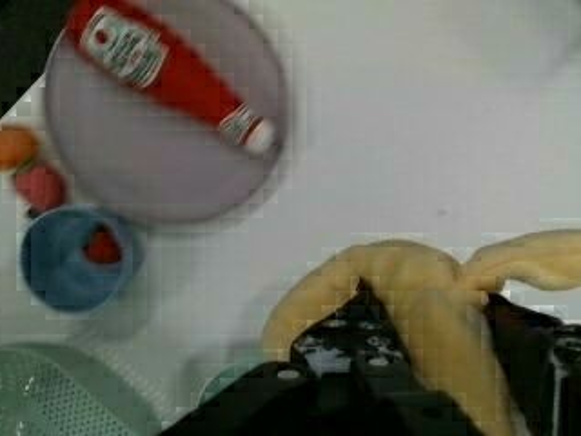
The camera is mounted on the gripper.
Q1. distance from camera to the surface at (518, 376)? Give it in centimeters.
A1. Roughly 13.9 centimeters from the viewpoint.

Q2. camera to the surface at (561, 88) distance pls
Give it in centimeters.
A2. 55.2 centimeters.

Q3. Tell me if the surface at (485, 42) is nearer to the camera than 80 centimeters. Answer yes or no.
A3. yes

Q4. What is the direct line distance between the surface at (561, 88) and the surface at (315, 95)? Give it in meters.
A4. approx 0.250 meters

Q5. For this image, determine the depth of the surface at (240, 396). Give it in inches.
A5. The camera is 3.9 inches from the surface at (240, 396).

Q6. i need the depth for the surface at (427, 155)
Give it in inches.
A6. Its depth is about 22.3 inches.

